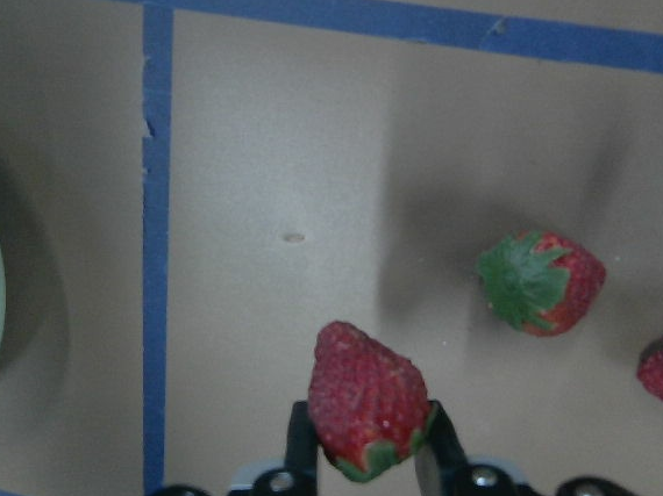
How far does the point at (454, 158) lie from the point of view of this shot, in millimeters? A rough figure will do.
163
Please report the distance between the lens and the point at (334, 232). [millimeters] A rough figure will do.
179
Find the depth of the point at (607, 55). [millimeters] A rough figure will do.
146
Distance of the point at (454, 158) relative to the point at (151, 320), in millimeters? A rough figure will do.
125
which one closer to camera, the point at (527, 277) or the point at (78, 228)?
point at (527, 277)
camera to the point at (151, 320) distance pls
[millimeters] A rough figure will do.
204
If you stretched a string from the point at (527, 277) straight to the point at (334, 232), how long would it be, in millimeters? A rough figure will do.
63
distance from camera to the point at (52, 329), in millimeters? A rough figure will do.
213
